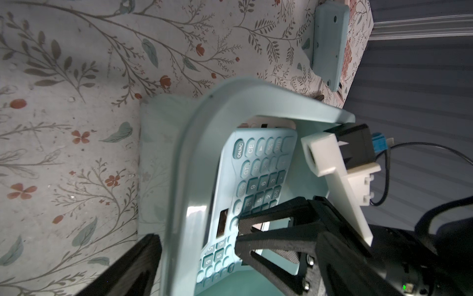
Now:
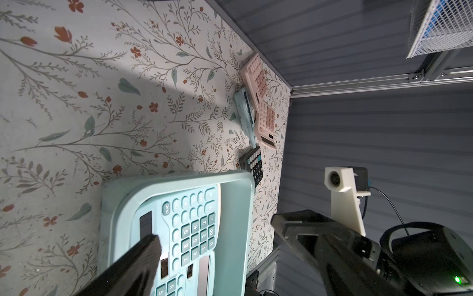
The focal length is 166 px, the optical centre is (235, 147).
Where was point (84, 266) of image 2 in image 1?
[126, 201]
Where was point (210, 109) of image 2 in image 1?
[284, 22]
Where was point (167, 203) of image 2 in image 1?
[241, 141]
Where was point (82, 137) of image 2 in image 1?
[117, 11]
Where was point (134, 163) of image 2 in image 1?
[187, 78]
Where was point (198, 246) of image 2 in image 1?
[259, 207]
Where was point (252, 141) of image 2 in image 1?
[320, 85]
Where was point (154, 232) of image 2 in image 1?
[219, 178]
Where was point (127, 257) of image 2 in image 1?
on the gripper
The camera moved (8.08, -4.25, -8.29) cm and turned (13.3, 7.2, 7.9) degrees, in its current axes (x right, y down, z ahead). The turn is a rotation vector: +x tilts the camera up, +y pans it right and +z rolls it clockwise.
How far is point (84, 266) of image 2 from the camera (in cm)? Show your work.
Match in image 1: (126, 201)
Lens distortion: small, but non-square pixels can throw off triangulation
Estimated depth ≈ 23.4 cm
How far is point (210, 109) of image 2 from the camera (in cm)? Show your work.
Match in image 1: (284, 22)
Lens distortion: small, but non-square pixels can throw off triangulation
Estimated depth ≈ 39.0 cm
